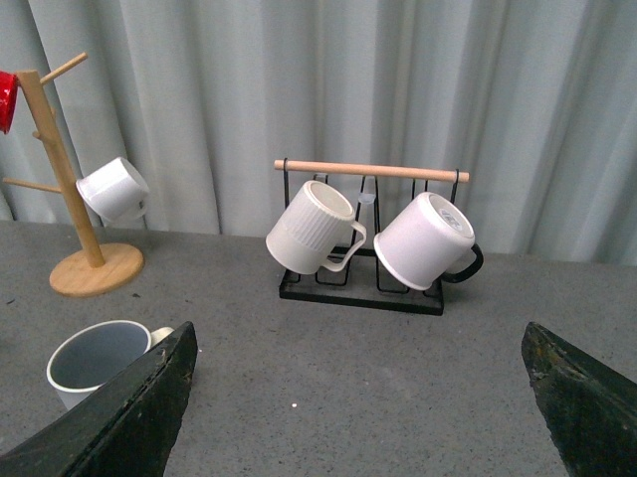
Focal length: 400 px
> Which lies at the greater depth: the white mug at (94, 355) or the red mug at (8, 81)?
the red mug
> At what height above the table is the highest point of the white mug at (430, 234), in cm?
16.1cm
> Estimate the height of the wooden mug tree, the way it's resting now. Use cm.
28.4cm
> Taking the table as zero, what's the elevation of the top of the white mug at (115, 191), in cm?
16.7cm
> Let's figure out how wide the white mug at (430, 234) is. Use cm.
10.9cm
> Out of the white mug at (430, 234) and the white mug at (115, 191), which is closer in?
the white mug at (430, 234)
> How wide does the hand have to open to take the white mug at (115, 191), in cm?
7.8cm
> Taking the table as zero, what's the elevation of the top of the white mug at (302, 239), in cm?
16.1cm
